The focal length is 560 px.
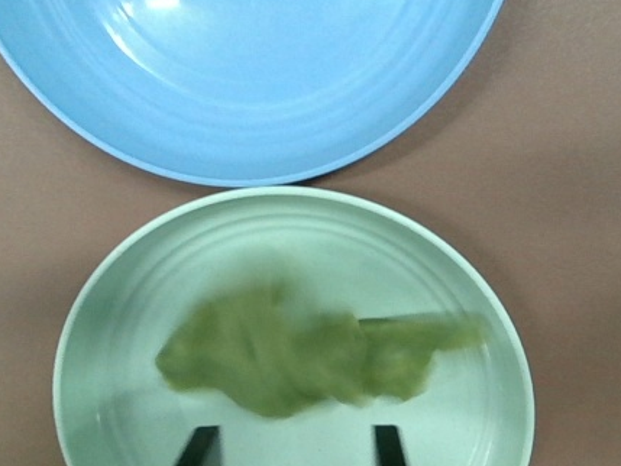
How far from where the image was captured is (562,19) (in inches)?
8.09

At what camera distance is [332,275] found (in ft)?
0.74

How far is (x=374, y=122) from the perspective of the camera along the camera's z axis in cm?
20.2

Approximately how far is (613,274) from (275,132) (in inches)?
5.85

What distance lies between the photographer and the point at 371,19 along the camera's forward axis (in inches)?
8.13

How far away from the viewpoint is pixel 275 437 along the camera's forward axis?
247 mm

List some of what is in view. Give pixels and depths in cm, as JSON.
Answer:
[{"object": "lettuce", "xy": [301, 355], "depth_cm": 22.8}, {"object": "mint plate", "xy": [475, 431], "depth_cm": 22.8}]

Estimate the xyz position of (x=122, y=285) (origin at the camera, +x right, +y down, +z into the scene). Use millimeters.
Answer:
(-74, 21, 223)

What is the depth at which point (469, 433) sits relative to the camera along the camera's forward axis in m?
0.23

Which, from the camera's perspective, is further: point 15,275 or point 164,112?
point 15,275

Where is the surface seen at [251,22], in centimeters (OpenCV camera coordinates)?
(-2.2, -7.7, 20.8)

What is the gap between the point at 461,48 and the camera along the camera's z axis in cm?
19.1

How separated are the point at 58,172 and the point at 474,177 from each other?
17.1cm

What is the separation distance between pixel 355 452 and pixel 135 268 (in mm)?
123

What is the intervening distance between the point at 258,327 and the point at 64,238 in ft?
0.31

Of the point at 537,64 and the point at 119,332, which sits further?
the point at 119,332

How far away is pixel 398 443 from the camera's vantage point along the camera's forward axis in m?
0.14
